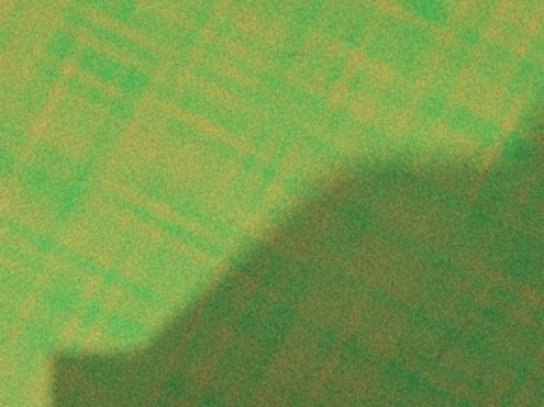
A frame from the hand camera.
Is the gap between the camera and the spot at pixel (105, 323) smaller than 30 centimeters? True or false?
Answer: true
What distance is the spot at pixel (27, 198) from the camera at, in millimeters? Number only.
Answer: 149
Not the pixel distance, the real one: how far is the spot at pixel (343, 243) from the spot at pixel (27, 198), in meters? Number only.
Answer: 0.060
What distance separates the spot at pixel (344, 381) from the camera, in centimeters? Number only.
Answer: 14.5
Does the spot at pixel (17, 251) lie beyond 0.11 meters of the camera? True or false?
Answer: true
